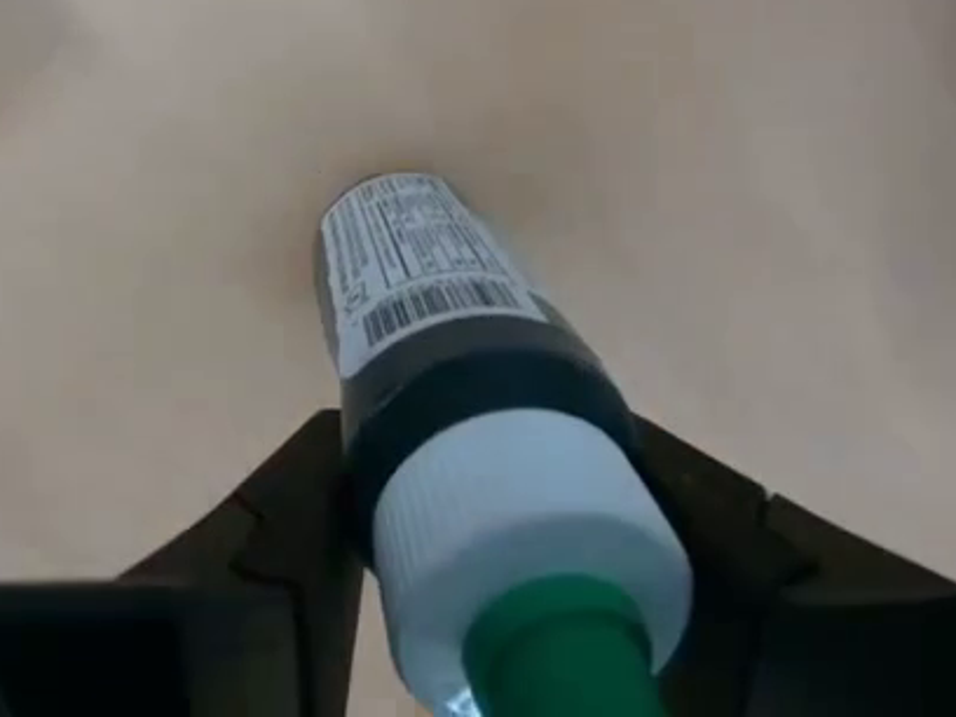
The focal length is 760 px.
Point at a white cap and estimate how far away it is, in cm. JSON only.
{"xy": [519, 504], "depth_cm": 6.4}
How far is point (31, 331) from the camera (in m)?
0.15
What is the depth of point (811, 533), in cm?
6.7
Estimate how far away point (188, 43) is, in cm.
14.3
